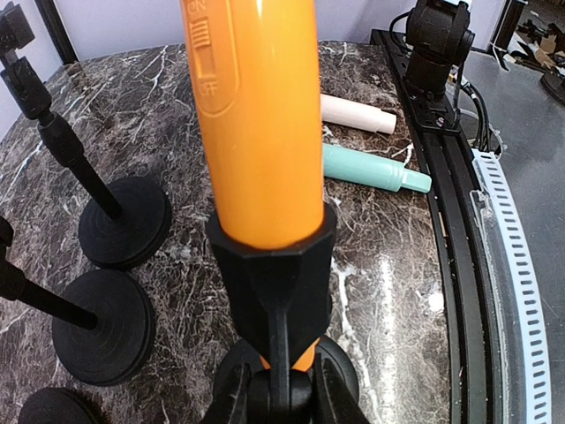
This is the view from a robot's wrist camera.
Query: What depth does the camera see pixel (461, 99) at? Tell me briefly.
Result: 38.5 cm or so.
Query: Check whether the distance from the camera to pixel (515, 163) exceeds 20 cm.
Result: yes
Query: Could you work out the distance between pixel (514, 206) and pixel (509, 25)? Tell me briefly.
Result: ~45.1 cm
